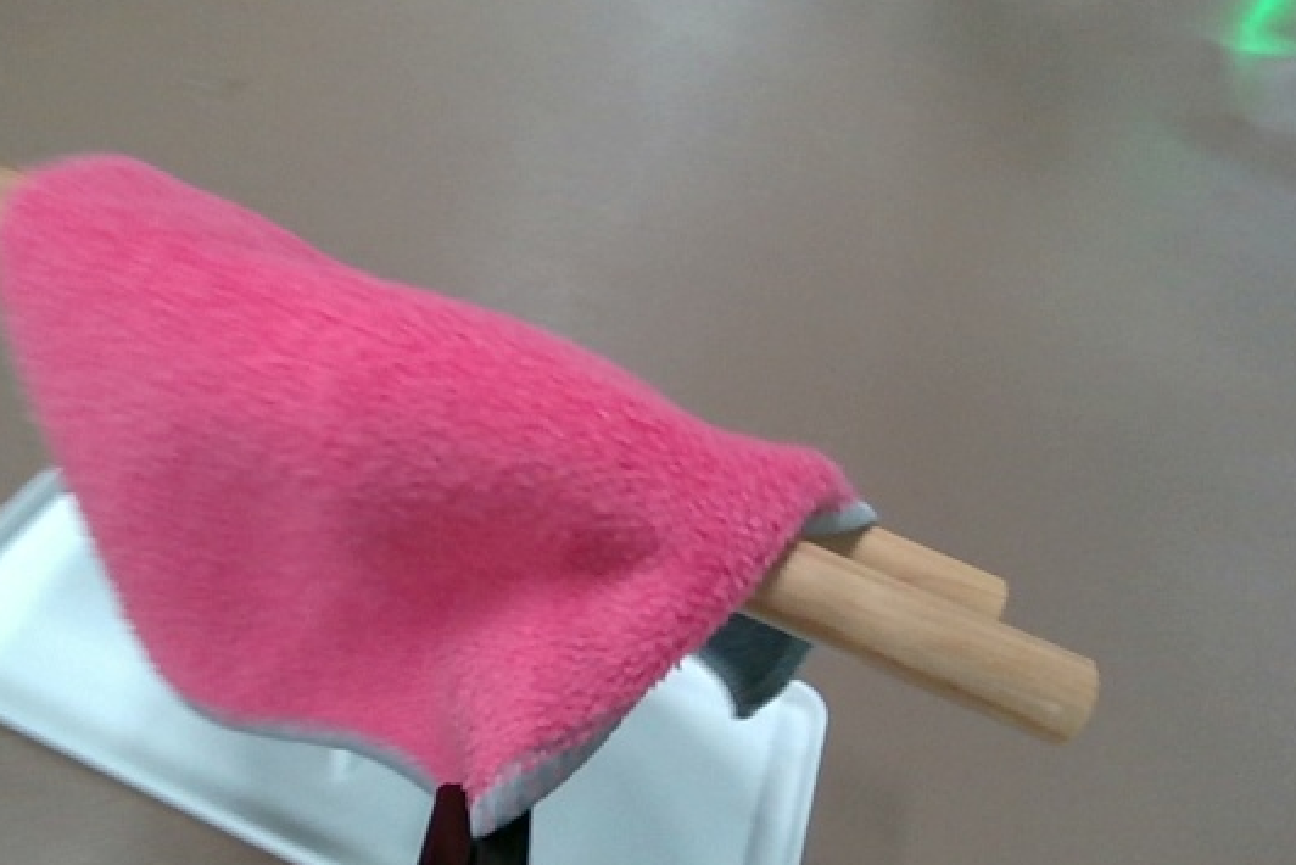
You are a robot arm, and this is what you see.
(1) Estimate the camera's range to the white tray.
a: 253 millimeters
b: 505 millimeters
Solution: a
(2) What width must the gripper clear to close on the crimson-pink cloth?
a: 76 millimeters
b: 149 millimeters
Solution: a
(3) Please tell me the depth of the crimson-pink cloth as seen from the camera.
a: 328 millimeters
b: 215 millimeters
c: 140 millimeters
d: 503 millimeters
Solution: c
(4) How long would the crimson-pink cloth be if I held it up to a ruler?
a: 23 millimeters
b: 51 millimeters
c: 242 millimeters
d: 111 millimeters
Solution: d
